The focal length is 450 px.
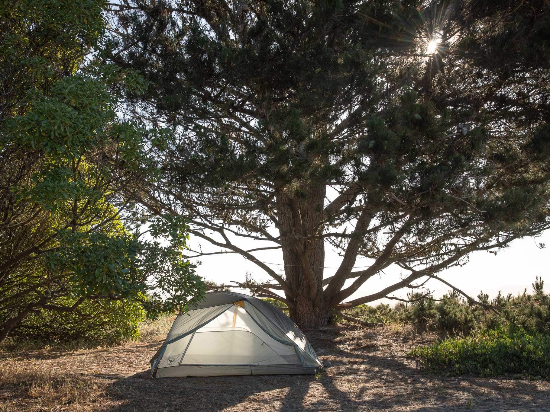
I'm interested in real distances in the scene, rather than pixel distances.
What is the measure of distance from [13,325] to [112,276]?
353 cm

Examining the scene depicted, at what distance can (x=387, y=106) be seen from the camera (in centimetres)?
741

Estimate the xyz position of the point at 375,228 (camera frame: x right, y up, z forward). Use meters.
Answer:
(1.65, -0.36, 7.34)

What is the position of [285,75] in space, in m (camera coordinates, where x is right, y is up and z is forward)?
(0.17, 2.12, 7.24)

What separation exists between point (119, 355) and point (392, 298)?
20.8ft

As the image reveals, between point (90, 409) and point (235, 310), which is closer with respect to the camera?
point (90, 409)

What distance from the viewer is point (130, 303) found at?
31.2ft

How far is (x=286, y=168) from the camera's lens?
6.34 meters

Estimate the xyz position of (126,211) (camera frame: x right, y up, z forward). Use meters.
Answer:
(-2.35, -0.08, 7.05)

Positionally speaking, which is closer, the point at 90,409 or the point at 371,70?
the point at 90,409

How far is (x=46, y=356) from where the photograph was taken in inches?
345

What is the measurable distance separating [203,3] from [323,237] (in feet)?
16.2

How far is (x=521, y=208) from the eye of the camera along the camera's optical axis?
6059 mm

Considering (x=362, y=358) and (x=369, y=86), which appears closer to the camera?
(x=369, y=86)

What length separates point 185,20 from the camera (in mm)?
7965

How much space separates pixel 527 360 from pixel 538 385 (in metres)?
0.80

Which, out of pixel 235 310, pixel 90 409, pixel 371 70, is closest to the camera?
pixel 90 409

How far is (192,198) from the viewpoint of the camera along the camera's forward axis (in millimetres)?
8273

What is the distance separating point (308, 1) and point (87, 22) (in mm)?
3259

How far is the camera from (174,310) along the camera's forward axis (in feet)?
16.7

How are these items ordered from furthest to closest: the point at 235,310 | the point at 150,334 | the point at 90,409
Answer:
1. the point at 150,334
2. the point at 235,310
3. the point at 90,409

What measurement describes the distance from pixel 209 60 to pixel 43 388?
5.13 meters

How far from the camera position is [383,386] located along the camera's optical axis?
6.57m
